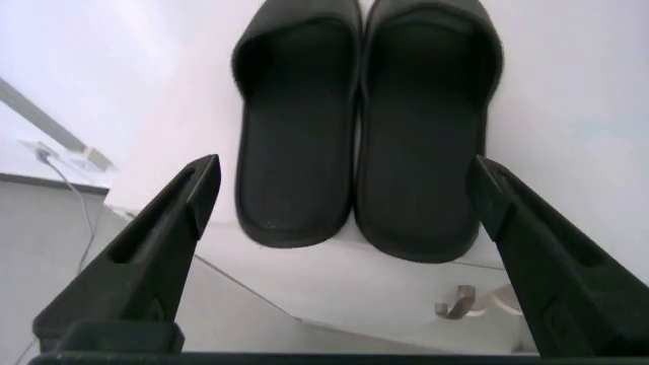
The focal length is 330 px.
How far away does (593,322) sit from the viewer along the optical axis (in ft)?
0.218

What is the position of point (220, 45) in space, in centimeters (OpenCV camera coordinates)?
(-9.6, -12.8, 30.7)

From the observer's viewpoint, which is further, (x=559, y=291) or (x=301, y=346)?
(x=301, y=346)

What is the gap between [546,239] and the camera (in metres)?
0.083

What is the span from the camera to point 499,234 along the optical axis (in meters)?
0.104

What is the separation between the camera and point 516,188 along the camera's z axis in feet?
0.331

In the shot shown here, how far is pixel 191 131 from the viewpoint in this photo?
26.6cm

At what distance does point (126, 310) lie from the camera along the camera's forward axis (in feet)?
0.211

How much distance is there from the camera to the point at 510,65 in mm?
285

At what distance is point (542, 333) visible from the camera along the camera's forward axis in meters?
0.083

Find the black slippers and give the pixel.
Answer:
(406,152)

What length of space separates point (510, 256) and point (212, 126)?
0.233m

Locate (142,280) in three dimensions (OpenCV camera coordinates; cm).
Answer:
(-3.9, 2.1, 7.1)

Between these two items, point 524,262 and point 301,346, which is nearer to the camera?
point 524,262

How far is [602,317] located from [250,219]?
6.94 inches

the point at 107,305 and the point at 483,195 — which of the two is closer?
the point at 107,305

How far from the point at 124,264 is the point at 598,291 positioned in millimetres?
102
